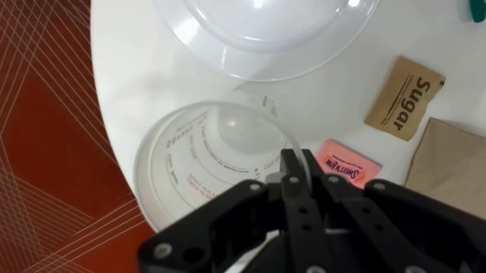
Input: Given a 7.5 centimetres finger opening, is the brown packet at (414, 84) too wide?
[A] No
[B] Yes
Output: [A] No
Input: Is it left or right that the pink sweetener packet at (343, 162) needs to move in order to be horizontally centred in the image?
[A] right
[B] left
Output: [B] left
Input: To get the brown packet at (414, 84) onto the pink sweetener packet at (343, 162), is the required image direction down or up?
[A] up
[B] down
Output: [B] down
